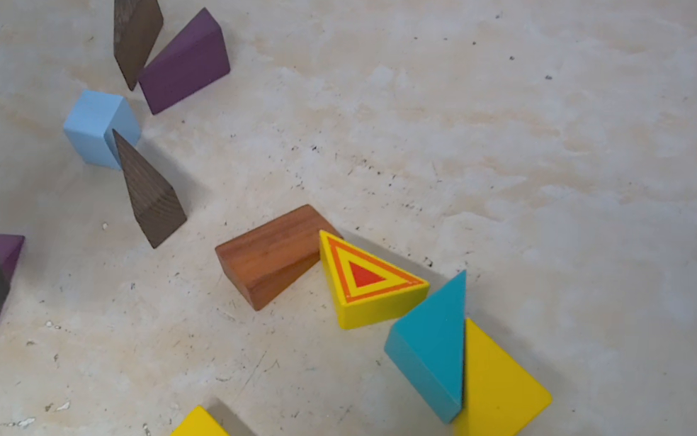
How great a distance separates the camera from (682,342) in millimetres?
234

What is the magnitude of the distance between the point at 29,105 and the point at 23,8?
0.329 ft

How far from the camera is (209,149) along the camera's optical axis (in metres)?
0.29

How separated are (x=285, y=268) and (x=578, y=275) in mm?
133

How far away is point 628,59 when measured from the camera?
31.5 centimetres

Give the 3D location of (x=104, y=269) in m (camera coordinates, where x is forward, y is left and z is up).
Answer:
(0.246, 0.137, -0.025)

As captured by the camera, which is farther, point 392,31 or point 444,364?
point 392,31

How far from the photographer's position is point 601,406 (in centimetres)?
21.9

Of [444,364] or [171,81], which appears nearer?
[444,364]

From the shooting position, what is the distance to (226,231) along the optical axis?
0.26 meters

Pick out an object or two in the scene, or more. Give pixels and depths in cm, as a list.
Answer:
- light-blue cube [98,125]: 26.0 cm
- reddish-brown block [271,255]: 23.2 cm
- teal triangle [433,347]: 20.0 cm
- plain yellow triangle [500,395]: 19.1 cm
- red-striped yellow triangle [367,285]: 21.5 cm

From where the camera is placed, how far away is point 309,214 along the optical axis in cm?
25.7

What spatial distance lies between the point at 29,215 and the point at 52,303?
2.53 inches

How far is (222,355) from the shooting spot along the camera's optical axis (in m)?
0.22

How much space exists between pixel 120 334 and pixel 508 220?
20.4cm

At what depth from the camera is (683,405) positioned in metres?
0.22

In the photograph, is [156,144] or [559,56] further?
[559,56]

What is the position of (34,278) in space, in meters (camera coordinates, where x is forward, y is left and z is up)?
(0.241, 0.180, -0.030)
